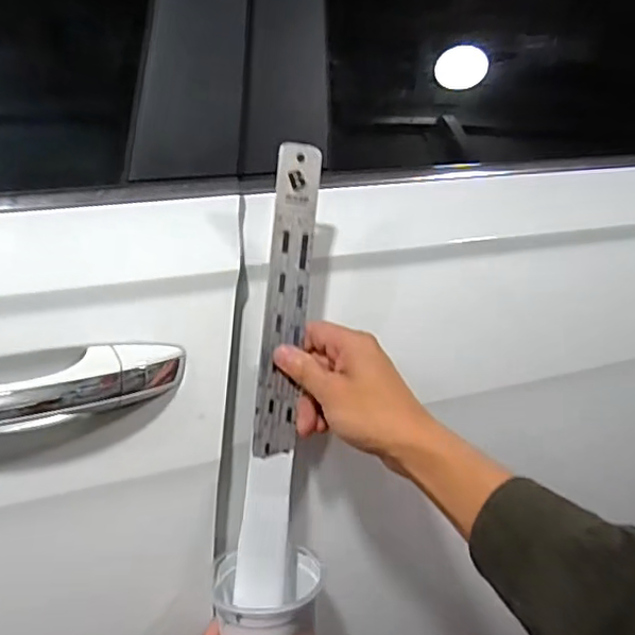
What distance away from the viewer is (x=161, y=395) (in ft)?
1.497

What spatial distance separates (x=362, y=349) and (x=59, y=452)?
22.4cm

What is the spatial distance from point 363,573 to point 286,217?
0.309m

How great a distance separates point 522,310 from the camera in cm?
64.3

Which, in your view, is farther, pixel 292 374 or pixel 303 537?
pixel 303 537

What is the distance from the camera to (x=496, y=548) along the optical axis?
1.164ft

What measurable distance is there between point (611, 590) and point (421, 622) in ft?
1.056

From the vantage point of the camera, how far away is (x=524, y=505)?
0.359 metres

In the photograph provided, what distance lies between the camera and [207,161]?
1.719 ft

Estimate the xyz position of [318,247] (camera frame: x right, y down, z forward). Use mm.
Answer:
(0, -58, 535)

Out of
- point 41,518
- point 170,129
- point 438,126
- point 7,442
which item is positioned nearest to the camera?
point 7,442

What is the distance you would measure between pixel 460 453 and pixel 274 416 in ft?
0.461

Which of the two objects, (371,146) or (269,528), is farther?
(371,146)

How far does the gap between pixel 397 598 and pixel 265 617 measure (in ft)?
0.583

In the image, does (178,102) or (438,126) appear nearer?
(178,102)

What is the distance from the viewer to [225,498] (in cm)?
49.1

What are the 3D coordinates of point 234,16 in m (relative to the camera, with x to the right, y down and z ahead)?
(-0.071, -0.256, 0.542)

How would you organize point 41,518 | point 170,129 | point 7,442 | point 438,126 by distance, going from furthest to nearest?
1. point 438,126
2. point 170,129
3. point 41,518
4. point 7,442

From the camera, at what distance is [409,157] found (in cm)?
205.3

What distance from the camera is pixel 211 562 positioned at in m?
0.472

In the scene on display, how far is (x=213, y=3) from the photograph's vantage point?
539 mm

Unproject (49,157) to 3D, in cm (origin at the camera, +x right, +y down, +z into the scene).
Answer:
(-81.3, -48.3, 192.4)

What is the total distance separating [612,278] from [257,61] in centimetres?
41.5
